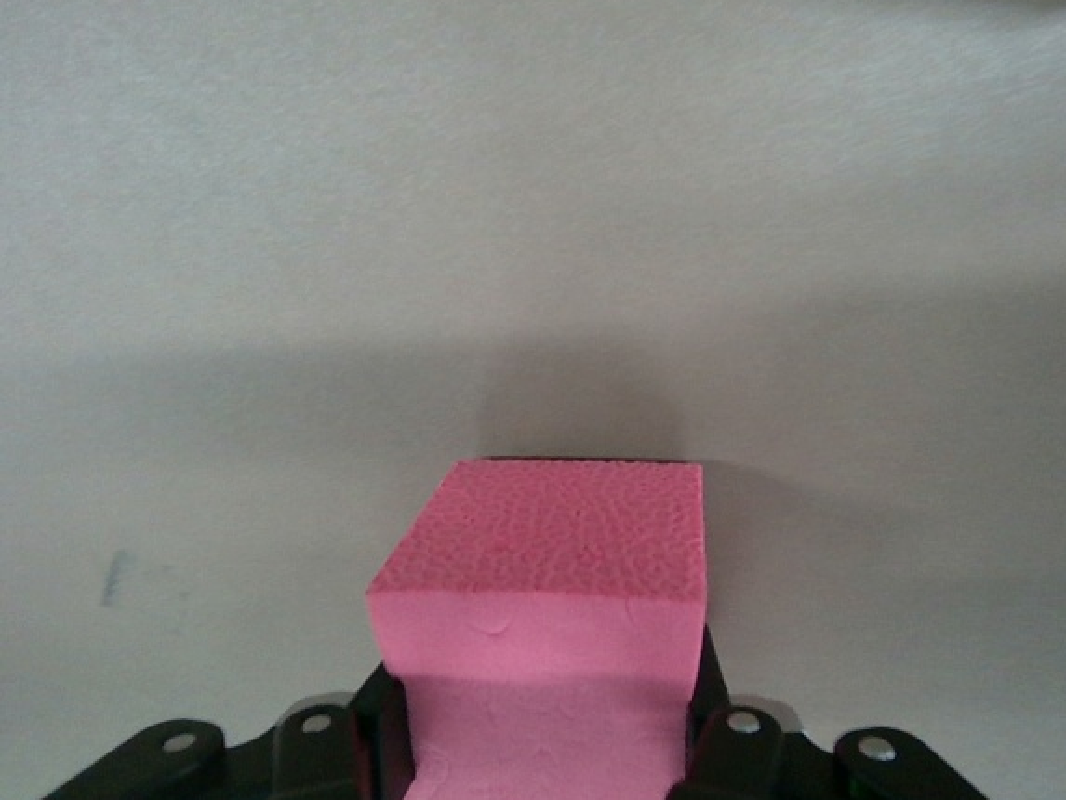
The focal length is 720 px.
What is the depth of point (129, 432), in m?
0.191
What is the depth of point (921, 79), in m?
0.149
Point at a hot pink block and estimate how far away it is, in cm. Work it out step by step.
Location: (540, 600)
Edges: (382, 654), (698, 654)
Span in the image = 698 − 382 = 316 px
Real span ≈ 5.5 cm
Distance = focal length × real span ÷ span in the image = 720 × 5.5 ÷ 316 = 12.5 cm
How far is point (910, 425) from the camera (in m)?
0.168
